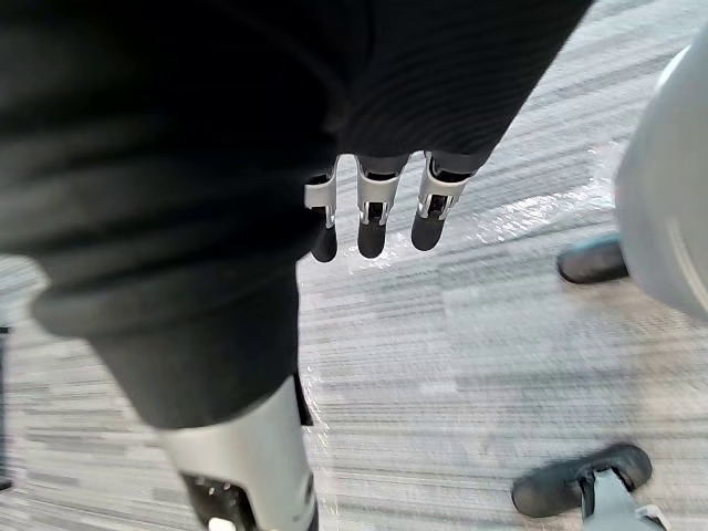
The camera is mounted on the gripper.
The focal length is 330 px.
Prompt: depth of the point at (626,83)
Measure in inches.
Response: Roughly 19.3 inches.

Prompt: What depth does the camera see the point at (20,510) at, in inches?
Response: 41.0 inches.

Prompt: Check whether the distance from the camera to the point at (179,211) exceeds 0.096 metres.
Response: no

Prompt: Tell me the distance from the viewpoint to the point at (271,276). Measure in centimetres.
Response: 6.2 centimetres or so.

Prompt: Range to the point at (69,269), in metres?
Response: 0.049 metres from the camera.

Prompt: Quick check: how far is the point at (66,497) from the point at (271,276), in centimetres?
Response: Straight line: 133.8 centimetres.

